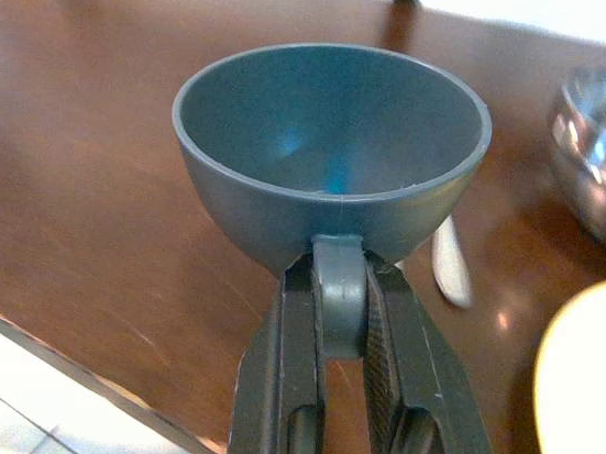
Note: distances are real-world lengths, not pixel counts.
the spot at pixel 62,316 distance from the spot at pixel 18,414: 28.9 inches
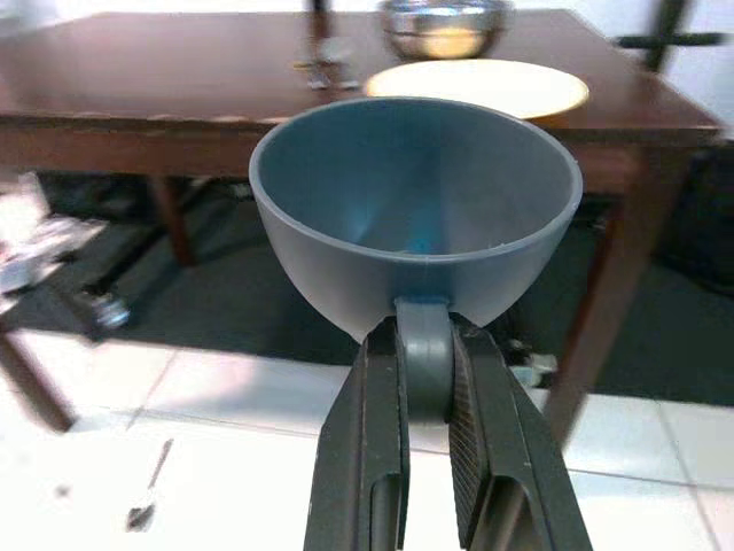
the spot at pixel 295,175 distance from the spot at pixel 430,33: 18.9 inches
